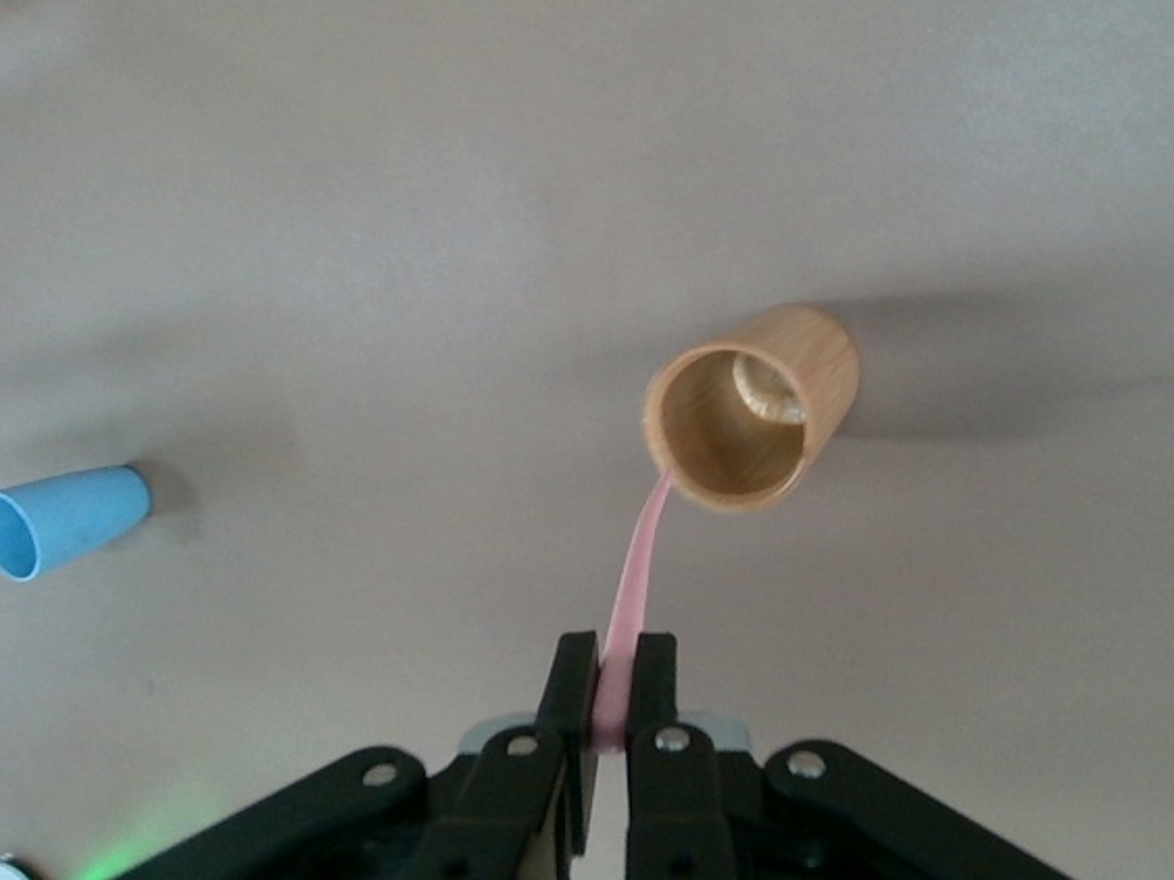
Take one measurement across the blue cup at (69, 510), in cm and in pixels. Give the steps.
Physical span ≈ 7.1 cm
Opposite edges: (60, 475), (81, 556)
Span in the image = √((81 − 60)² + (556 − 475)²) = 84 px
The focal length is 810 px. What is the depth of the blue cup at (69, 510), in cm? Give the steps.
Depth = focal length × physical span ÷ span in the image = 810 × 7.1 ÷ 84 = 68.5 cm
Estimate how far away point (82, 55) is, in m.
0.65
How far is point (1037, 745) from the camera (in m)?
0.48
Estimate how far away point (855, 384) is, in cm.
45.9
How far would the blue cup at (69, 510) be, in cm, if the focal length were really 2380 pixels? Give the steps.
Depth = focal length × physical span ÷ span in the image = 2380 × 7.1 ÷ 84 = 201.2 cm
